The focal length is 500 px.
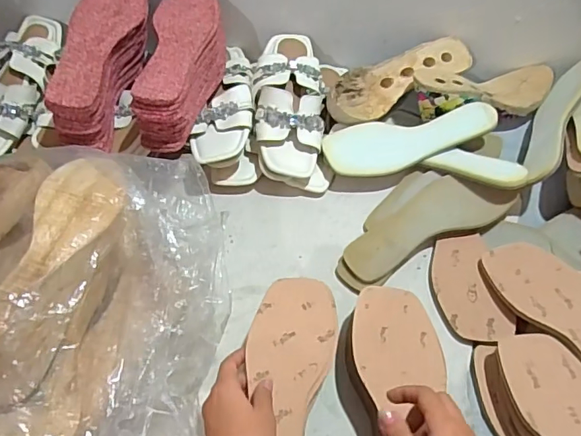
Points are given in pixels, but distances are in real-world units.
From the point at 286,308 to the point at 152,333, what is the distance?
140 millimetres

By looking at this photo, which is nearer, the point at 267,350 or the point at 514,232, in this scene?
the point at 267,350

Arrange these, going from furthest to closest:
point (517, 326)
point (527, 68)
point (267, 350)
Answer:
point (527, 68) → point (517, 326) → point (267, 350)

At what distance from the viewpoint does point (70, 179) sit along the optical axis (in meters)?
0.458

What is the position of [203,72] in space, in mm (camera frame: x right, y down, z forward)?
(-117, -196, 670)

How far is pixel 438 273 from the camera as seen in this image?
0.607m

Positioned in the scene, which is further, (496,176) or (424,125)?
(424,125)

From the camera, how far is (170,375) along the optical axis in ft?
1.384

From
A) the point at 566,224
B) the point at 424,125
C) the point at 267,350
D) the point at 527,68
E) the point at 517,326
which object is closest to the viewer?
the point at 267,350

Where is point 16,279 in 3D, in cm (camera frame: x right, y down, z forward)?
(-21.0, 4.7, 38.1)

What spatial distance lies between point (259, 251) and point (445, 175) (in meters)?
0.267

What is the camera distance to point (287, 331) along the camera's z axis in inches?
19.99

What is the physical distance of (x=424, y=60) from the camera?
735 millimetres

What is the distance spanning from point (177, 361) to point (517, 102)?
1.904 feet

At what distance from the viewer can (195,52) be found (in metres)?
0.637

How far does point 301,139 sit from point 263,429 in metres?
0.388

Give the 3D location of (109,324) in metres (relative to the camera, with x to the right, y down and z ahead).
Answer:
(-0.173, 0.102, 0.476)

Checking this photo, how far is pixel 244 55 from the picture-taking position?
0.801 m

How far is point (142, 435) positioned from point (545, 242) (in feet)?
1.657

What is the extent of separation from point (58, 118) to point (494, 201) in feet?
1.826

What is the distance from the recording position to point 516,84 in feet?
2.491

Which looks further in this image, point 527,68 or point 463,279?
point 527,68

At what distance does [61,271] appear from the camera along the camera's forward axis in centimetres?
39.2
